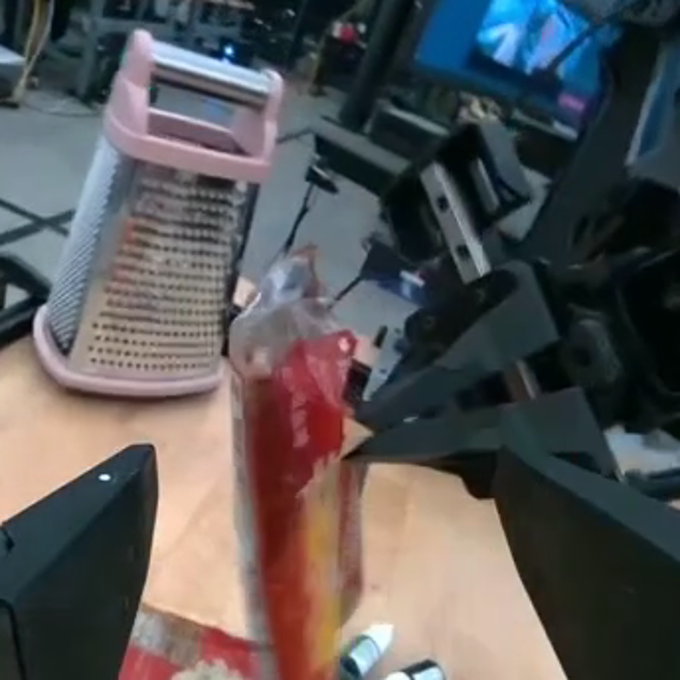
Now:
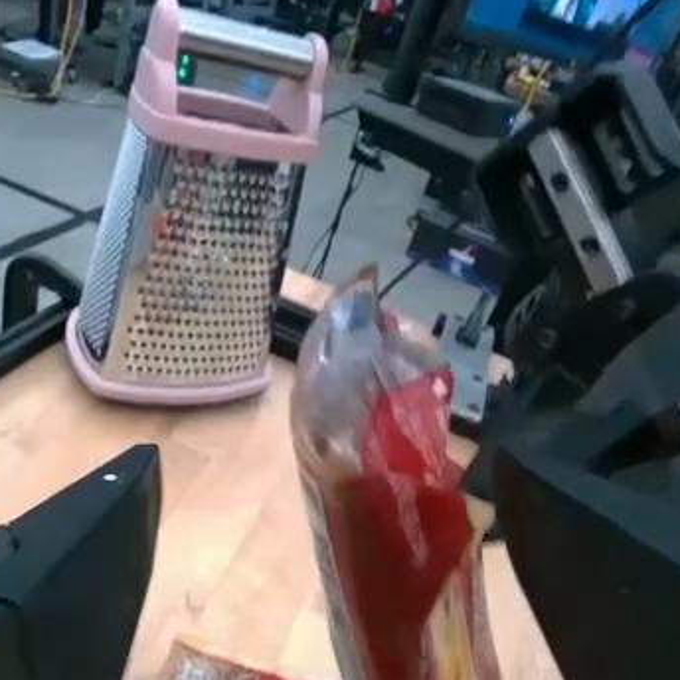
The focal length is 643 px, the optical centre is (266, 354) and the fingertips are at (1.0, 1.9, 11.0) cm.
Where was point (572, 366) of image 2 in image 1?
[442, 341]
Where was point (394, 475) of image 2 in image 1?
[294, 387]
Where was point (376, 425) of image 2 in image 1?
[290, 360]
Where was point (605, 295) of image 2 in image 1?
[468, 287]
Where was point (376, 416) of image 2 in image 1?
[291, 355]
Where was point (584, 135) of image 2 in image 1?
[459, 170]
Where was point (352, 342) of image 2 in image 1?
[283, 299]
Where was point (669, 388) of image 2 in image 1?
[503, 352]
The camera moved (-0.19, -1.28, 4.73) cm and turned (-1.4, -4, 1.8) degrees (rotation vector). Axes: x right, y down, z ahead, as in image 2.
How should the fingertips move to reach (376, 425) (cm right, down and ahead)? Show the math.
Same point in image 1: (290, 360)
Lens distortion: small
Without the rotation = (290, 360) rotated by (1.4, 4, -1.8) degrees = (335, 343)
Disparity in y = 343 − 425 = -82 px
Pixels from centre = 343 − 354 = -11 px
Depth = (focal length × move down − pixels from centre × move ahead) / disparity = (643 × (-1.28) − (-11) × 4.73) / (-82) = (-823.04 − (-52.03)) / (-82) = -771.01 / (-82) = 9.4 cm
Right of the camera = (x − centre x) × depth / focal length = (376 − 266) × 9.4 / 643 = 1.6 cm
Down from the camera = (y − centre y) × depth / focal length = (425 − 354) × 9.4 / 643 = 1.0 cm
From the fingertips = (right, down, depth) − fingertips = (1.6, 1.0, 9.4) − (1.0, 1.9, 11.0) = (0.6, -0.9, -1.6) cm
Is that point where the fingertips would close? maybe
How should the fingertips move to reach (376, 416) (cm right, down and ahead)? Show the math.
Same point in image 1: (291, 355)
Lens distortion: small
Without the rotation = (291, 355) rotated by (1.4, 4, -1.8) degrees = (336, 338)
Disparity in y = 338 − 416 = -78 px
Pixels from centre = 338 − 354 = -16 px
Depth = (focal length × move down − pixels from centre × move ahead) / disparity = (643 × (-1.28) − (-16) × 4.73) / (-78) = (-823.04 − (-75.68)) / (-78) = -747.36 / (-78) = 9.6 cm
Right of the camera = (x − centre x) × depth / focal length = (376 − 266) × 9.6 / 643 = 1.6 cm
Down from the camera = (y − centre y) × depth / focal length = (416 − 354) × 9.6 / 643 = 0.9 cm
From the fingertips = (right, down, depth) − fingertips = (1.6, 0.9, 9.6) − (1.0, 1.9, 11.0) = (0.6, -1.0, -1.4) cm
Is that point where the fingertips would close? maybe
